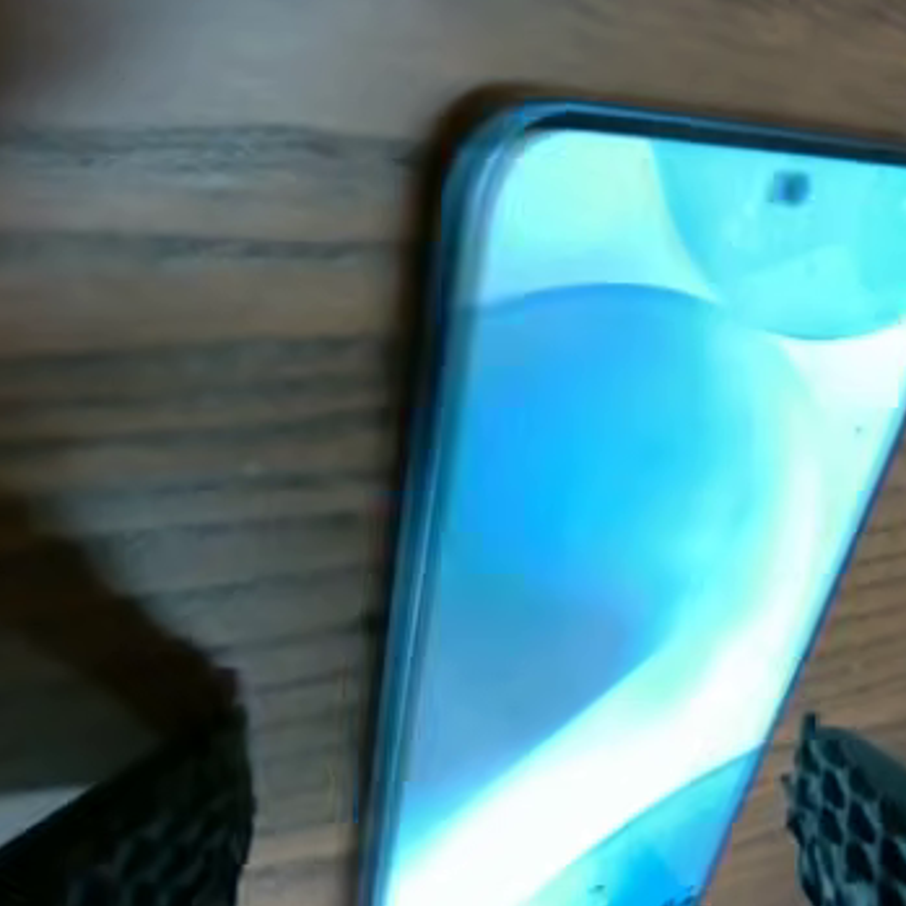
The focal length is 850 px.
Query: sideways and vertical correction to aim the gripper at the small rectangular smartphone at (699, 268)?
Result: right: 0.019 m; up: 0.052 m
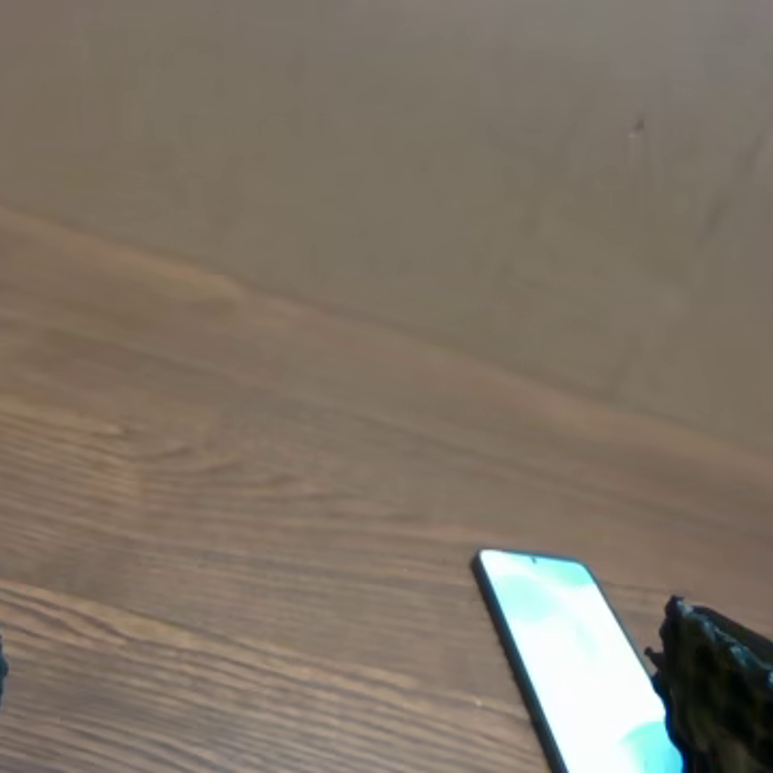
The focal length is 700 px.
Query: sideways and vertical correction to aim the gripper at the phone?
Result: right: 0.121 m; down: 0.203 m
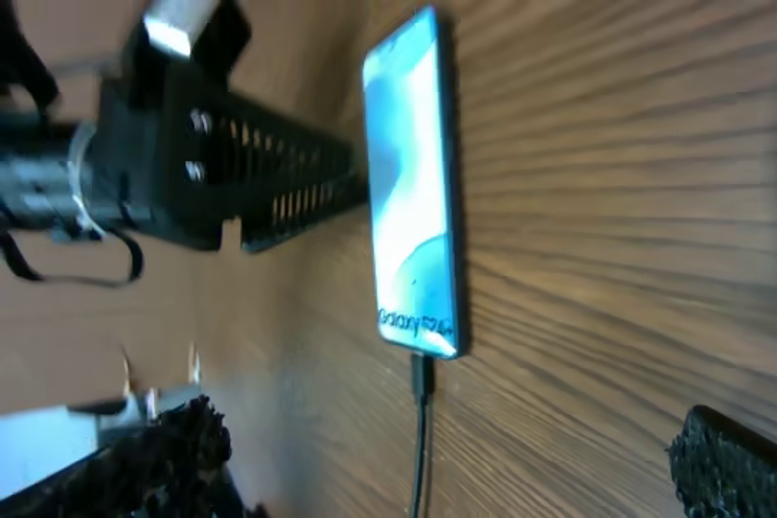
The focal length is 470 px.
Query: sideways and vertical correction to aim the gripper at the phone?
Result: left: 0.024 m; up: 0.057 m
